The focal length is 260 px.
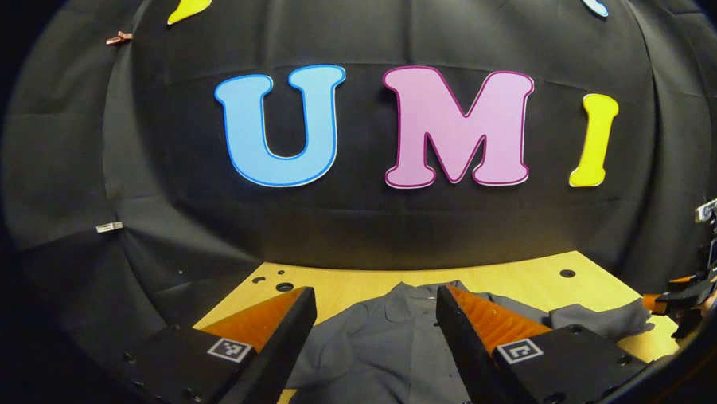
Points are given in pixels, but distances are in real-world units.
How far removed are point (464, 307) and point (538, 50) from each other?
0.678 meters

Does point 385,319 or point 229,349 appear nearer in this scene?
point 229,349

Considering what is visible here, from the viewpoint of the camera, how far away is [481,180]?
1.843ft

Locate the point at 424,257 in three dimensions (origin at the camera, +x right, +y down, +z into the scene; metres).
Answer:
(0.188, 0.186, 0.705)

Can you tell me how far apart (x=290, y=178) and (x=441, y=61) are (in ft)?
1.560

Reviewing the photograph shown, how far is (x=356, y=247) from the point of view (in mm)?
718

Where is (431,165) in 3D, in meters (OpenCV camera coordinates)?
(0.170, -0.095, 0.569)

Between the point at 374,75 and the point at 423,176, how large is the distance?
28.8cm

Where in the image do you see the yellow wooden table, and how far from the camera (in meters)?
[506,277], 0.631 meters

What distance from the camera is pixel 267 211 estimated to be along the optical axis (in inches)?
26.86

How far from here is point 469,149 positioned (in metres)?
0.534

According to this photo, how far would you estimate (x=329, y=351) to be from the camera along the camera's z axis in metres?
0.420

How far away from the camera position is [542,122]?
48.0 centimetres

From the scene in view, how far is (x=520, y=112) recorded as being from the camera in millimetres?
478

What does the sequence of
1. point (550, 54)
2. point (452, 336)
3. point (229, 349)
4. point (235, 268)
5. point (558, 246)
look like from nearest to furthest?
1. point (229, 349)
2. point (452, 336)
3. point (550, 54)
4. point (558, 246)
5. point (235, 268)

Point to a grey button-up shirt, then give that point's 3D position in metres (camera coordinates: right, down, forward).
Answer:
(379, 361), at (0.030, 0.333, 0.381)

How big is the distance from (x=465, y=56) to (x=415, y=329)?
697 millimetres

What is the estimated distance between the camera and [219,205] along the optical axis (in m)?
0.676

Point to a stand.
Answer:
(712,212)

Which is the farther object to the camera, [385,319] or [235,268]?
[235,268]
